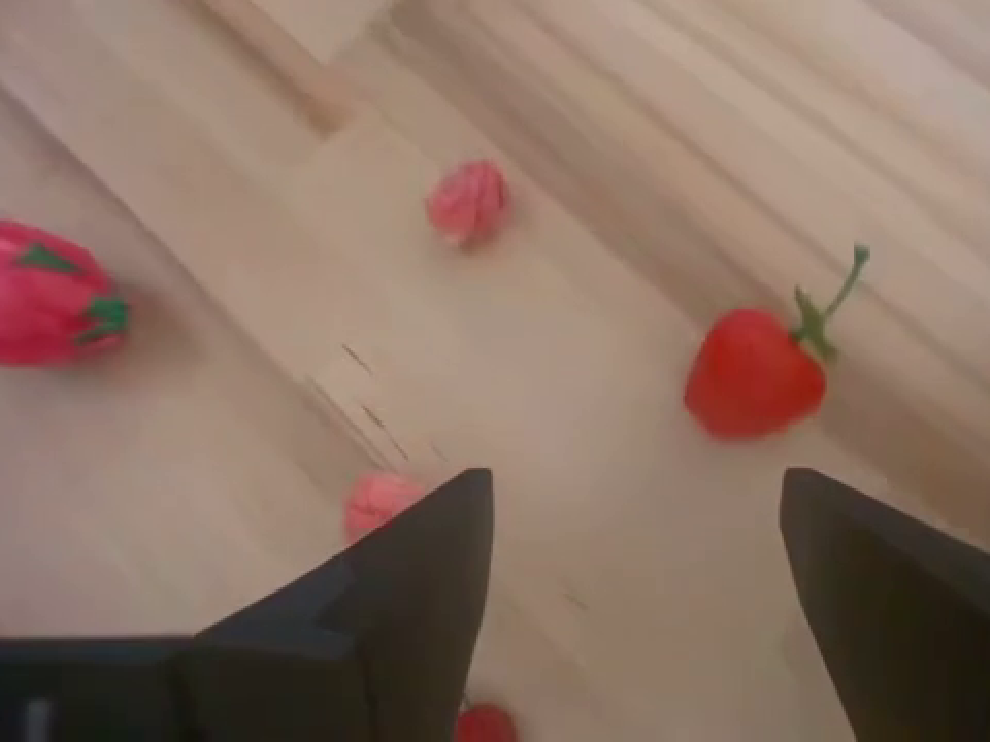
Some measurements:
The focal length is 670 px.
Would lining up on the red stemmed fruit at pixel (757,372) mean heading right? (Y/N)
Y

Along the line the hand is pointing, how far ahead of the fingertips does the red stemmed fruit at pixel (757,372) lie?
9.4 centimetres

